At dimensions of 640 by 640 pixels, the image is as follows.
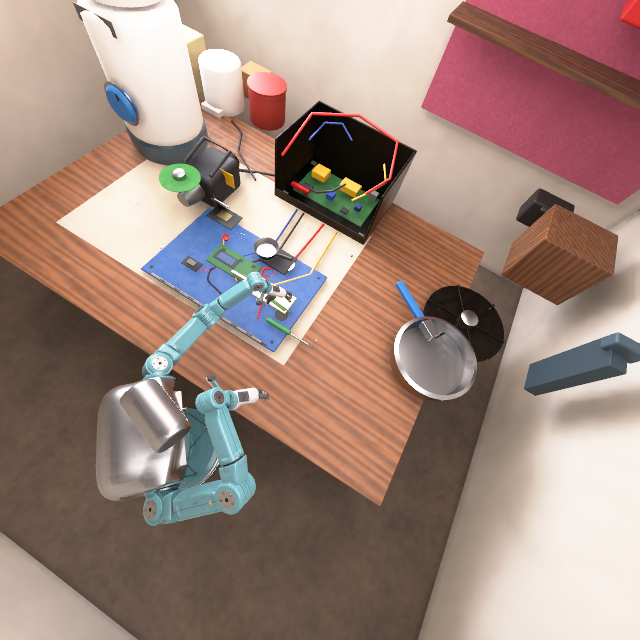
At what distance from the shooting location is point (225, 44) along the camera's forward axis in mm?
2632

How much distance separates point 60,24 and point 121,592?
3.589 m

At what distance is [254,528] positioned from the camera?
6.057ft

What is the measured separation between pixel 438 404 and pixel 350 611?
141.7 cm

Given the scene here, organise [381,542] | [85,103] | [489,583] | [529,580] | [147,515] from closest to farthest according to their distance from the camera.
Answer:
[147,515], [529,580], [489,583], [381,542], [85,103]

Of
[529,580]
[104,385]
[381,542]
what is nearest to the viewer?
[529,580]

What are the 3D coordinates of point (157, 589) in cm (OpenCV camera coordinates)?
(-90.6, 150.2, 166.6)

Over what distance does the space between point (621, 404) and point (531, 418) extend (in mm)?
540

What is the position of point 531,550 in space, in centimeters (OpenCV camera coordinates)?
(99.4, 108.3, 140.5)

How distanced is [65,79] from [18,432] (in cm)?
250.6

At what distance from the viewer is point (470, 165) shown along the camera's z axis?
2365 mm

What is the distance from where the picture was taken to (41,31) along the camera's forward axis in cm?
197.1

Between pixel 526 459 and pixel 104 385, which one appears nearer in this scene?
pixel 526 459

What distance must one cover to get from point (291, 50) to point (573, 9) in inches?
72.63

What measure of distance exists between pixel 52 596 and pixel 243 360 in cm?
152.2

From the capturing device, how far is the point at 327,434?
1.397m

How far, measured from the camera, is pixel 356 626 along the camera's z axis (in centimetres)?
172.2

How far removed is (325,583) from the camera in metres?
1.784

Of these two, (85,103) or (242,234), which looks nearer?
(242,234)

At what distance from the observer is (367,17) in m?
1.996

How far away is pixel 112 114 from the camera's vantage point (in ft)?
8.598

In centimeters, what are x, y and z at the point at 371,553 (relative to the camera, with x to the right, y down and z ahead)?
(32.4, 146.7, 187.9)

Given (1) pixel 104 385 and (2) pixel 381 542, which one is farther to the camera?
(1) pixel 104 385
